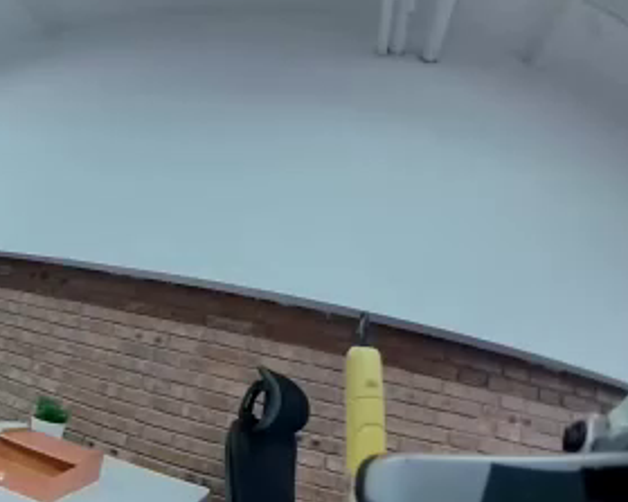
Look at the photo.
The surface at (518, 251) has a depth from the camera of 1.33 meters.
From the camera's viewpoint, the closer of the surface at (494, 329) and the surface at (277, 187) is the surface at (494, 329).
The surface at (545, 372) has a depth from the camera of 1.25 meters.
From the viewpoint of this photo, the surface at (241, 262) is 1.20 meters away.
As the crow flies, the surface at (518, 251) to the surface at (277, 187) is 0.97 meters.
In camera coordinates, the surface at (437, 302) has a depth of 1.20 meters.
